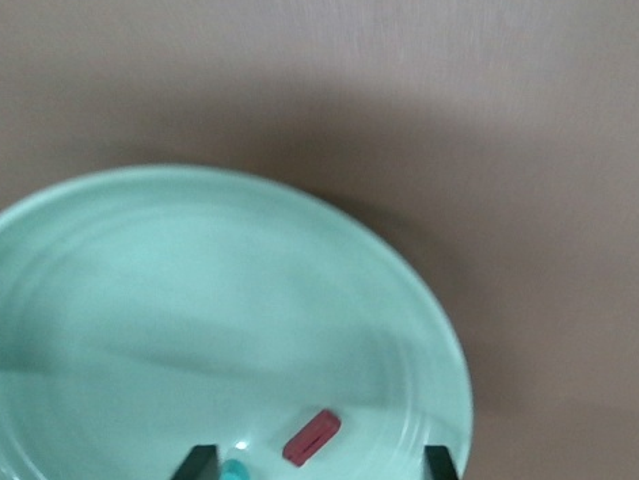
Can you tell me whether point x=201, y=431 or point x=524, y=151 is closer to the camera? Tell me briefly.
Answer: It looks like point x=524, y=151 is nearer.
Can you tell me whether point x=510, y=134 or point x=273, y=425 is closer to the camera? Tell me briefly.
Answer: It looks like point x=510, y=134 is nearer.
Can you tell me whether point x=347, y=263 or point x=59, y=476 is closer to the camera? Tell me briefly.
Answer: It looks like point x=347, y=263 is nearer.
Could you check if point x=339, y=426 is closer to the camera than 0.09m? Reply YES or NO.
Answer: NO
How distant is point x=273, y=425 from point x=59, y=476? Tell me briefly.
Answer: Around 0.092m, point to point.
